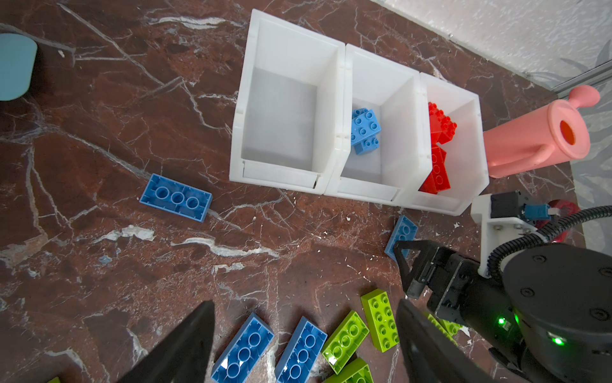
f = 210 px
### Dragging a cursor across the photo from the right edge to the left edge, which would it pass first, the blue brick near (166, 194) or the lime green brick near (341, 345)?
(A) the blue brick
(B) the lime green brick
B

### If a person described the lime green brick near (341, 345) as being to the left of the blue brick near (166, 194) here, did they get it right?
(A) no
(B) yes
A

### Starting a slow downward pan at the top of the picture, which would a viewer see before the other: the lime green brick near (341, 345) or the blue brick near (166, 194)?
(A) the lime green brick
(B) the blue brick
B

### Reading the picture as a north-up map, is the blue brick near (166, 194) further north than the lime green brick near (341, 345)?
(A) no
(B) yes
B

